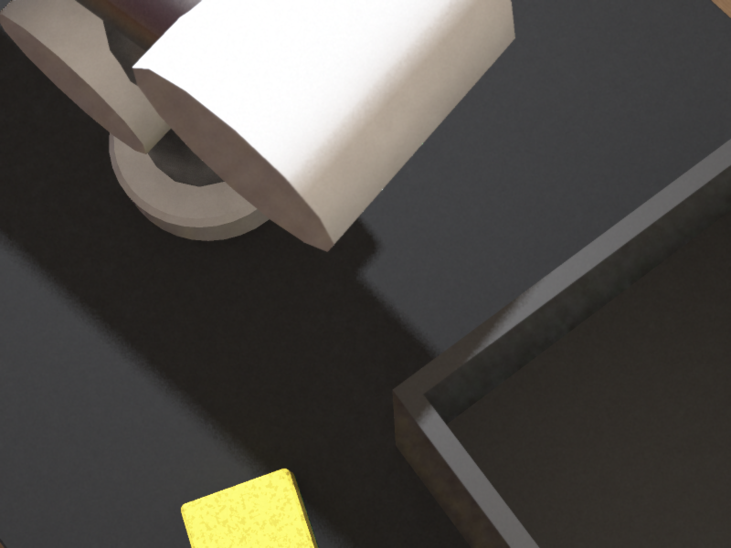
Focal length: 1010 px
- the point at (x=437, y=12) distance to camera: 0.304 metres.
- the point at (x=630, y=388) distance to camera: 0.577 metres.
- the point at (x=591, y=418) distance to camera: 0.574 metres.
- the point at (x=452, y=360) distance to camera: 0.366 metres.
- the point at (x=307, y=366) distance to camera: 0.590 metres.
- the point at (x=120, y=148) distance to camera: 0.592 metres.
